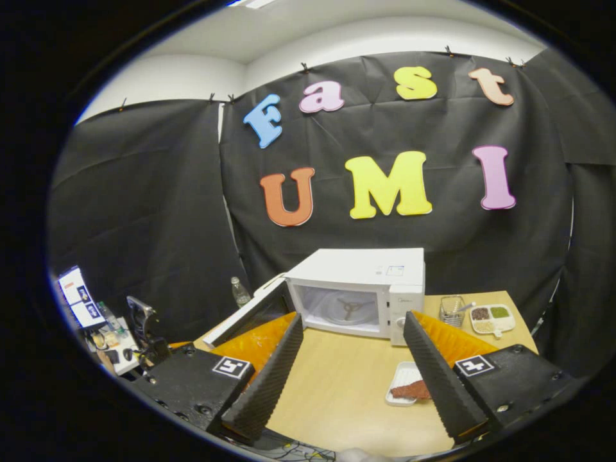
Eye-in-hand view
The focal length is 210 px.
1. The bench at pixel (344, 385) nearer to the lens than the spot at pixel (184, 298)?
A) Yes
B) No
A) Yes
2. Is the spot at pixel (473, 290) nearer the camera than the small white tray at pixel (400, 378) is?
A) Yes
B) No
B) No
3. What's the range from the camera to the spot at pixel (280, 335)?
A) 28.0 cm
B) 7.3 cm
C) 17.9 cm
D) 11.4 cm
D) 11.4 cm
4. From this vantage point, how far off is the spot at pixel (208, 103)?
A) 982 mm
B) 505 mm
A) 982 mm
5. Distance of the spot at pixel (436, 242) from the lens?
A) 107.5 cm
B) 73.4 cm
B) 73.4 cm
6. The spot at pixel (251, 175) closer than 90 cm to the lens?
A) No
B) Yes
A) No
